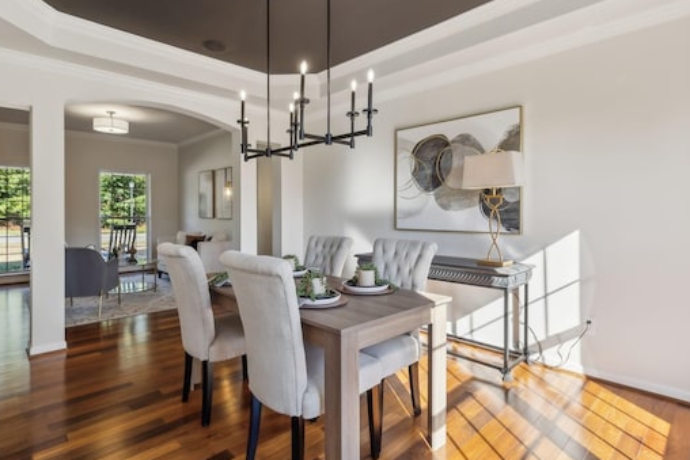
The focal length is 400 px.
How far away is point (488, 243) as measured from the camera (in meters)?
3.42

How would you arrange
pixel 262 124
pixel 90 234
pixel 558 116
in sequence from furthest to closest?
pixel 90 234
pixel 262 124
pixel 558 116

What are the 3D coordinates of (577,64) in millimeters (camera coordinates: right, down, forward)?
(1672, -1196, 2923)

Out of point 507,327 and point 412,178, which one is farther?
point 412,178

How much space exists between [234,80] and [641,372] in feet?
13.8

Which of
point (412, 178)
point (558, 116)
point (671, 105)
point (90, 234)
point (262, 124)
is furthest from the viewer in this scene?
point (90, 234)

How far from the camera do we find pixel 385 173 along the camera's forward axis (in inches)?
167

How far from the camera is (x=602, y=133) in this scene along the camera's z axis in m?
2.83

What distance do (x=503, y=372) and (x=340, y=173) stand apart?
2754 millimetres

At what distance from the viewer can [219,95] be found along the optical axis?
14.1 ft

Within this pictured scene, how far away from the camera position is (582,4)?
8.45ft

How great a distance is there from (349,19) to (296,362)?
2633 millimetres

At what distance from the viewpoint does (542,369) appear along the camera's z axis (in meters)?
3.10

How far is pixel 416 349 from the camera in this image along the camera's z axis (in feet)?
7.27

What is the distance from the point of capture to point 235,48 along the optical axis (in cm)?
356

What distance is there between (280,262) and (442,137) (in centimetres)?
260

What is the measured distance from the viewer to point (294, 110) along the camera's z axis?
2538 millimetres

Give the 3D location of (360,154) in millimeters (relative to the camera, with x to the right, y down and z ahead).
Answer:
(168, -850, 4473)

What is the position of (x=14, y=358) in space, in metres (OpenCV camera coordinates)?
(-2.68, 1.04, 3.22)

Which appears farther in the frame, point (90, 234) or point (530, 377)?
point (90, 234)

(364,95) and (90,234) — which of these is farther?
(90,234)

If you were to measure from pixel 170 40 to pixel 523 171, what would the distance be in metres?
3.08

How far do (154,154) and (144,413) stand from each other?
7.00 metres
